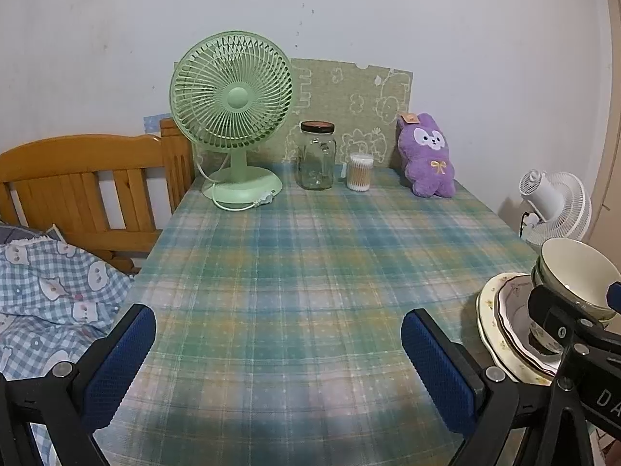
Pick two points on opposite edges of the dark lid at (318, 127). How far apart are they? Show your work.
True span ~ 7.0 cm
Edge pixels: (300, 127), (334, 127)
Apparent span = 334 - 300 = 34 px
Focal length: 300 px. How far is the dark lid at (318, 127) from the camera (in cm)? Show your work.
Distance from the camera = focal length * true span / apparent span = 300 * 7.0 / 34 = 61.8 cm
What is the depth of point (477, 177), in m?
0.77
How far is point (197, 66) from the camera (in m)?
0.41
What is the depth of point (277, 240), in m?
0.46
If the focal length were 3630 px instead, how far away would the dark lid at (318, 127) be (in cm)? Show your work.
Distance from the camera = focal length * true span / apparent span = 3630 * 7.0 / 34 = 747.4 cm
